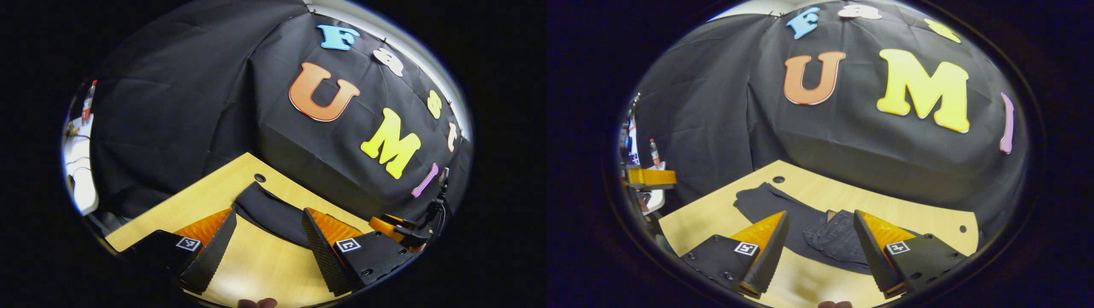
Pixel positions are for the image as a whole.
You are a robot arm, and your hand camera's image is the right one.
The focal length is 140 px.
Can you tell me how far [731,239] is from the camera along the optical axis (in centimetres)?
6.5

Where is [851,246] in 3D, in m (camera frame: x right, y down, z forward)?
(0.074, 0.245, 0.258)

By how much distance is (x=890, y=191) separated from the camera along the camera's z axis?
516 mm

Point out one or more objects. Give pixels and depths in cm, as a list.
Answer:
- wooden table [726, 214]: 34.2 cm

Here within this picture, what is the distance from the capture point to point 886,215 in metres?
0.41

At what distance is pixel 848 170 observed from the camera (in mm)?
580

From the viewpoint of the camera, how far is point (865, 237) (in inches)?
3.74

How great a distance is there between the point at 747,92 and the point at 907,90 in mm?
785

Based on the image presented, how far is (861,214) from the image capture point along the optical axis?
0.13 meters

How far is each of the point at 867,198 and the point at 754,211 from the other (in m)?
0.42

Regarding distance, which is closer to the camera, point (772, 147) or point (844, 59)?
point (844, 59)

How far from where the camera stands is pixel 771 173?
2.056 ft

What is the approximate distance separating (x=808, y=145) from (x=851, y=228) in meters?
0.44

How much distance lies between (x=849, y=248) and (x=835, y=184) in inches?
13.80

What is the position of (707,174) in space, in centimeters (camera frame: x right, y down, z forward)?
(-77.0, 12.6, 67.6)

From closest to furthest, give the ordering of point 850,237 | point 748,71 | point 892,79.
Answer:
point 850,237, point 892,79, point 748,71

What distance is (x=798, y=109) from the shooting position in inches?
22.83

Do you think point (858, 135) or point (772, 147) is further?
point (772, 147)
